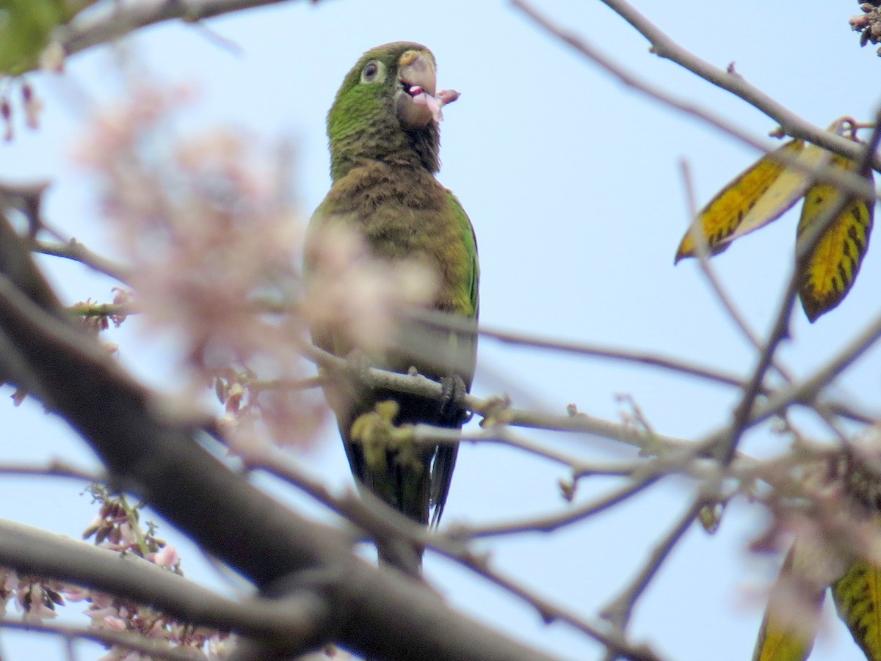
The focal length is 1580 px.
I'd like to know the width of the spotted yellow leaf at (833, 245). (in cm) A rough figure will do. 3 centimeters
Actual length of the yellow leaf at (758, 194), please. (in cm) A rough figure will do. 10 centimeters
